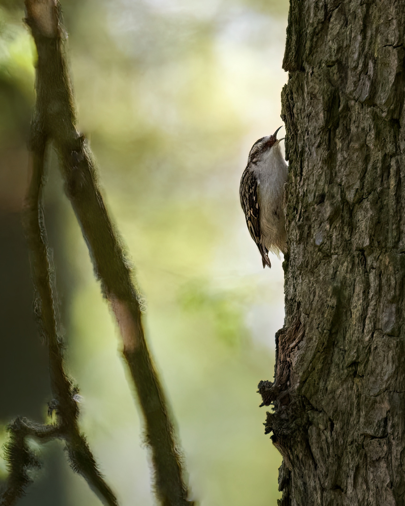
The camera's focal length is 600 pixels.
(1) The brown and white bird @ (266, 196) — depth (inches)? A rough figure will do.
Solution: The brown and white bird @ (266, 196) sits about 18in away.
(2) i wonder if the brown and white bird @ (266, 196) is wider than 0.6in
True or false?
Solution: true
